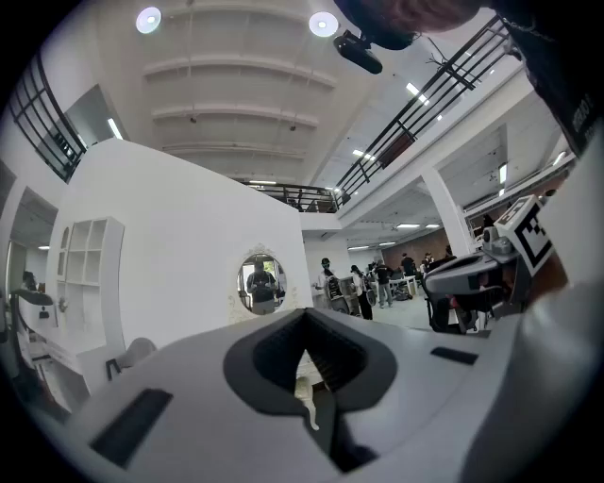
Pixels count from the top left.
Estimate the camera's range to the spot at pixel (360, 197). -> 267.2 centimeters
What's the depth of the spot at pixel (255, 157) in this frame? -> 449.7 centimeters
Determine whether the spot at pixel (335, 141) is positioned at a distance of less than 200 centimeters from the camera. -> no
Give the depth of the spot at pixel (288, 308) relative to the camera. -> 123.3 centimeters
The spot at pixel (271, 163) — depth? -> 487.1 centimeters
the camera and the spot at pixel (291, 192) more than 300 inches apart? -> no
